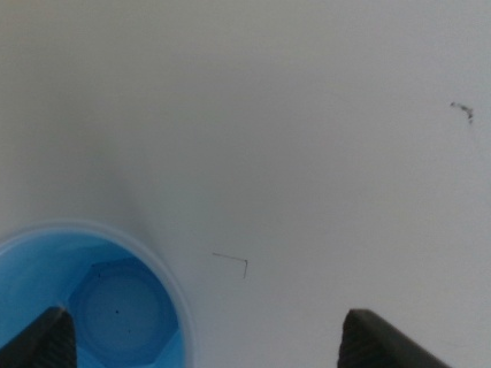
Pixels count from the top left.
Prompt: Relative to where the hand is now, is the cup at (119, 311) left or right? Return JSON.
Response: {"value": "left"}

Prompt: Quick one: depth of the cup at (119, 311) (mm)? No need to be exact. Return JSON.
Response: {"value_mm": 212}

